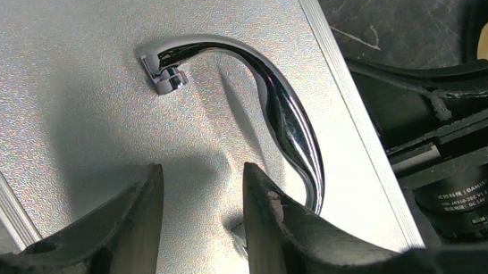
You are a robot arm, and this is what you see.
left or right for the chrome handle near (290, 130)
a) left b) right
b
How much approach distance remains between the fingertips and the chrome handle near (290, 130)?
0.3 inches
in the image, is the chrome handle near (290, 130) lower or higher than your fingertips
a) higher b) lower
a
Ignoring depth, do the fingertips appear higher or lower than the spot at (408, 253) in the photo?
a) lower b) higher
b
